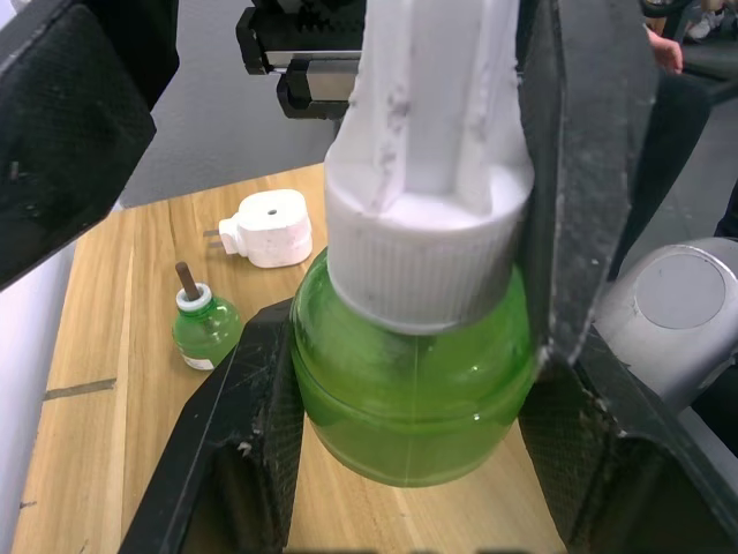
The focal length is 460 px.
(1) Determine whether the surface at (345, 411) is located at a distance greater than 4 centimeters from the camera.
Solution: yes
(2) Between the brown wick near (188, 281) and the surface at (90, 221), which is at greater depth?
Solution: brown wick near (188, 281)
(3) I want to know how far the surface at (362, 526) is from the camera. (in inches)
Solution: 8.6
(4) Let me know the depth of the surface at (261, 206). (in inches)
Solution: 15.0
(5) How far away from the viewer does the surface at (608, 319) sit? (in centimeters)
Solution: 34.0
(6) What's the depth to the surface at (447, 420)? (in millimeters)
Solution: 63
